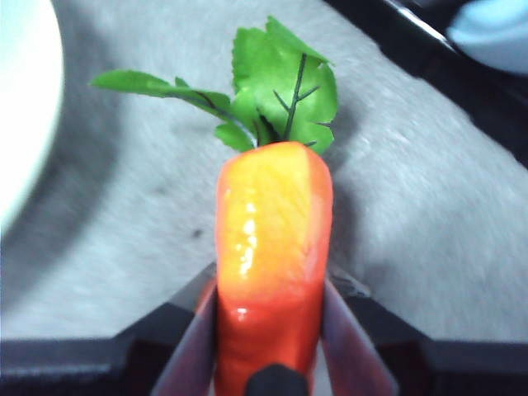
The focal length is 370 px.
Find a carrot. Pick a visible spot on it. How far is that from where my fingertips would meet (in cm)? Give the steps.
Where the fingertips would meet: pixel (270, 268), depth ≈ 13.4 cm
Carrot: pixel (274, 212), depth ≈ 10.4 cm
Ahead = object depth - fingertip depth = 10.4 - 13.4 = -3.0 cm
Right of the fingertips ≈ 0.1 cm
Down from the fingertips ≈ -2.2 cm
Total distance = sqrt(ahead^2 + right^2 + down^2) = sqrt((-3.0)^2 + 0.1^2 + (-2.2)^2) = 3.7 cm
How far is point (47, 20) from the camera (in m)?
0.149
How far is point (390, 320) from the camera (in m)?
0.090
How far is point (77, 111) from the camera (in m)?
0.167
